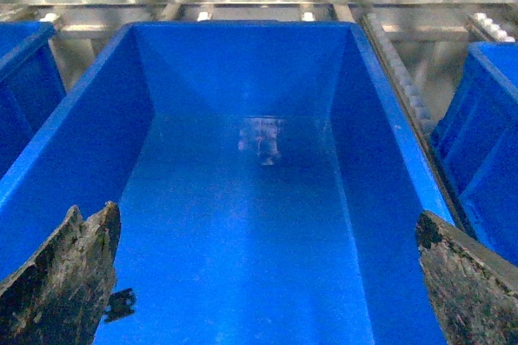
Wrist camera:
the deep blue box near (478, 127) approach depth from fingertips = 29.3 cm
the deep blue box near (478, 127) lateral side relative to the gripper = Right
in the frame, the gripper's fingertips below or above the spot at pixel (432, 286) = Above
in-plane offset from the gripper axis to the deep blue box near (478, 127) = 28.0 cm right; 12.4 cm down
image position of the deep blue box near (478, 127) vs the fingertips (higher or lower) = Higher
